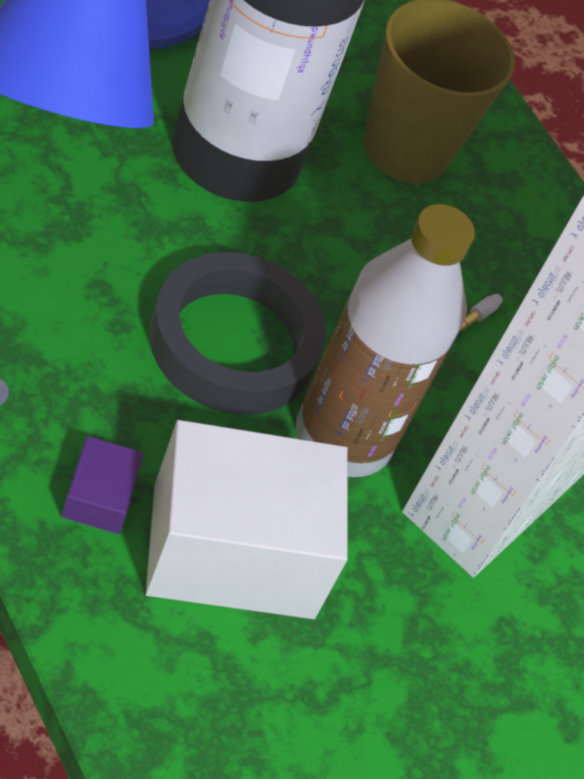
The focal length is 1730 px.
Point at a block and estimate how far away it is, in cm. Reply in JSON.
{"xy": [103, 484], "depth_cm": 94.4}
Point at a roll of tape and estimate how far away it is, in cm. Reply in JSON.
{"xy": [220, 379], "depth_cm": 100.4}
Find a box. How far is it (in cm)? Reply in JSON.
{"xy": [248, 520], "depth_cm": 90.1}
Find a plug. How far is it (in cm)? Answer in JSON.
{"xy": [482, 310], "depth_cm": 110.4}
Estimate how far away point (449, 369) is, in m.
1.083
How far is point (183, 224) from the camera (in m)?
1.097
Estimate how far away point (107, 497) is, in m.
0.940
